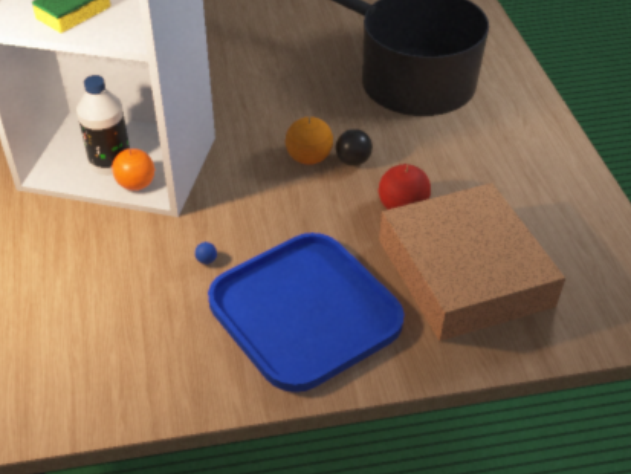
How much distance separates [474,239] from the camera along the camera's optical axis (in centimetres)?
119.7

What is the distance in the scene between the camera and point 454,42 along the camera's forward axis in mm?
1569

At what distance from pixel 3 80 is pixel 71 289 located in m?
0.31

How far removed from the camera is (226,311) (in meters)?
1.17

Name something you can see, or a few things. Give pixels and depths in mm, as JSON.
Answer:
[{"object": "pot", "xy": [414, 34], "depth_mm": 1586}, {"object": "tray", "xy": [304, 311], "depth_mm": 1177}, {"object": "ball", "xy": [353, 147], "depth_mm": 1345}, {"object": "box", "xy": [469, 260], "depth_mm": 1169}]

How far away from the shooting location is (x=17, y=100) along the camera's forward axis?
4.198ft

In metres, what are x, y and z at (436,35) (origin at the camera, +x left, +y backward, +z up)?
(-0.209, -1.582, 0.351)

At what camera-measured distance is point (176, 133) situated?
1.23 meters

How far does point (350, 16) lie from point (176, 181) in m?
0.59

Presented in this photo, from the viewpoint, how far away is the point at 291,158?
4.587 ft

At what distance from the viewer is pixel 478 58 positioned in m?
1.45

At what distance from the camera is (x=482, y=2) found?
1.72m

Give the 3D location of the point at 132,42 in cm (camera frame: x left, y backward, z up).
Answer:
(23.4, -112.4, 24.8)
